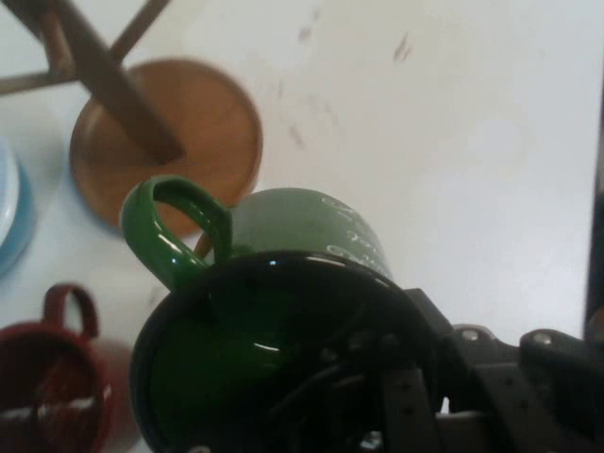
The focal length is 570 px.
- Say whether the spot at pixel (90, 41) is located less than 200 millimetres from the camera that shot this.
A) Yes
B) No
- B
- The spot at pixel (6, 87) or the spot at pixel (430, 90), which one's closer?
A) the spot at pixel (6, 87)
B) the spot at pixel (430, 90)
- A
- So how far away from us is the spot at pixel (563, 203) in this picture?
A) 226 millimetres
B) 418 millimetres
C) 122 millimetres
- B
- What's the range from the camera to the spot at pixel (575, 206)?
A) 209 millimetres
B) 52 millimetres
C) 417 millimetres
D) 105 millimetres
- C
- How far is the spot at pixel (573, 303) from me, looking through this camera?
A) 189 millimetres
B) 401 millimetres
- B
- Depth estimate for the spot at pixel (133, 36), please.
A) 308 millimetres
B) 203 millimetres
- A
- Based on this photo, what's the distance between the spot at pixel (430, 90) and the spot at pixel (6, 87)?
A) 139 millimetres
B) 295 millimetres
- B
